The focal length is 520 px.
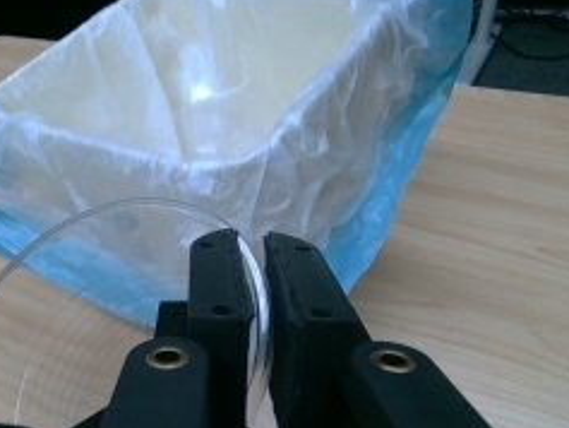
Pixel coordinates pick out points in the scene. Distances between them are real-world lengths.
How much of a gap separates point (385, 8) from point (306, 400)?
0.213 m

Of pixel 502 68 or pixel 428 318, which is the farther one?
pixel 502 68

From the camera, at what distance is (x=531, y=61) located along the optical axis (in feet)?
5.816

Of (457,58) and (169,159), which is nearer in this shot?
(169,159)

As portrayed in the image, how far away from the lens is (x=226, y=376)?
78 mm

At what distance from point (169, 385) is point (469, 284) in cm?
28.3

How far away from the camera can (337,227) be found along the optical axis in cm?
24.5

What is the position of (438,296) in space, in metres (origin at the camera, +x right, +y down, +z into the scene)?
(0.087, 0.048, 0.314)

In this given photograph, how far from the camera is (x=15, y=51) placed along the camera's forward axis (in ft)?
2.056

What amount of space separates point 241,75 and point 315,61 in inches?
1.93

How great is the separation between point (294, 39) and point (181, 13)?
0.077m

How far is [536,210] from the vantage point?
0.360m

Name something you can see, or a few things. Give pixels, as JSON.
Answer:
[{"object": "clear round plastic cup", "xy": [58, 313]}]

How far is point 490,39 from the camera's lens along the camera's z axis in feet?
6.000

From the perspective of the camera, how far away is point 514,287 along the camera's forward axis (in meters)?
0.316

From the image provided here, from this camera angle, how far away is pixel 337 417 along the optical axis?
0.266 ft

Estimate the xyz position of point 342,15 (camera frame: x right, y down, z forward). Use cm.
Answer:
(2.8, -10.2, 28.1)

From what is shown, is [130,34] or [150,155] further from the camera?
[130,34]
